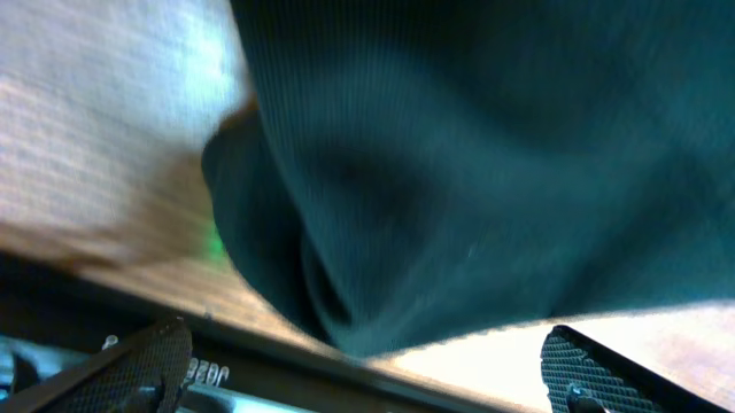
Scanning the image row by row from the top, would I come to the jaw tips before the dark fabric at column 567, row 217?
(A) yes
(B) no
B
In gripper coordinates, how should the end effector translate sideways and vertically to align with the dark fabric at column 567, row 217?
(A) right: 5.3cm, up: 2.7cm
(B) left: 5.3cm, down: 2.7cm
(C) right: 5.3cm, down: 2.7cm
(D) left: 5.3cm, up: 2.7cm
A
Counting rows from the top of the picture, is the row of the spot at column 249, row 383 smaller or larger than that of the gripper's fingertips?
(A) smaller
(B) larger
B
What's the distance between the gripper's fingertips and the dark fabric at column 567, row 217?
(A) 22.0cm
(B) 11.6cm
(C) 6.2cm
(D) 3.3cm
C
